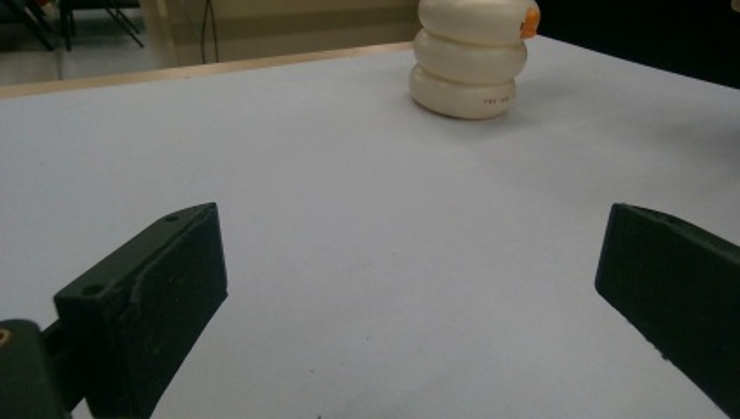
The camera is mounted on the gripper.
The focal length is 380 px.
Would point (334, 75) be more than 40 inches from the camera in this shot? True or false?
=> false
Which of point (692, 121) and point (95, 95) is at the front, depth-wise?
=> point (95, 95)
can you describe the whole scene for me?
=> a pair of dark gripper fingers reaches in from the left and right over a mostly empty white surface. near the back is a cream, ringed object with an orange bit on its side, and its top is cut off by the frame. behind the table you can see a tan panel, some dark thin legs on the floor and a black area on the right.
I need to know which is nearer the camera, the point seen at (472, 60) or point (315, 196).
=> point (315, 196)
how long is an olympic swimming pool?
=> 50 metres
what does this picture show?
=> a cream-coloured object made of stacked rounded rings sits on a white table, seen from between two dark gripper fingers.
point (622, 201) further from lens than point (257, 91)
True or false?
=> false
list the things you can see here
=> gripper fingers, white tabletop, cream ringed object, tan panel, thin dark legs
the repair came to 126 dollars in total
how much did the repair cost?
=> 126 dollars
